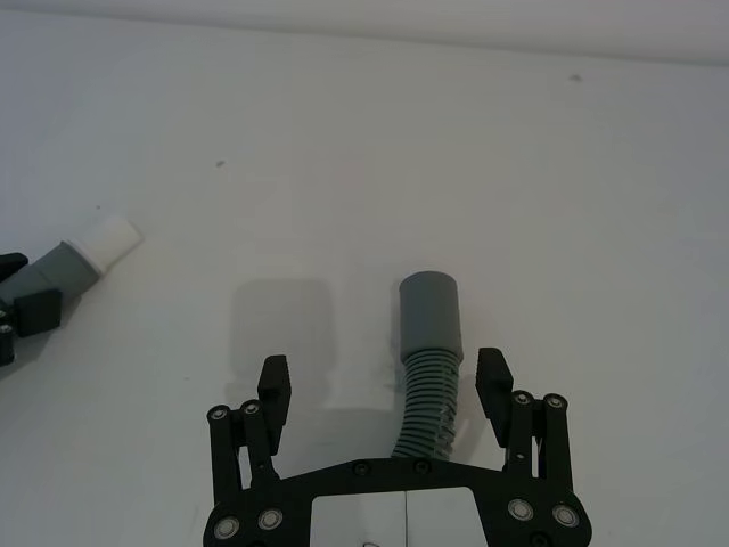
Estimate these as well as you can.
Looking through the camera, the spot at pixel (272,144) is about 318 mm away.
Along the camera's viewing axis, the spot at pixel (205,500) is 189 mm out.
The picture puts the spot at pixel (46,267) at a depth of 227 mm.
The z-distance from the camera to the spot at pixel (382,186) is 296 mm.
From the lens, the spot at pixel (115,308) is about 245 mm away.
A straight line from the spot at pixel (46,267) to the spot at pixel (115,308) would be 39 mm long.
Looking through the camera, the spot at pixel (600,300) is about 251 mm away.
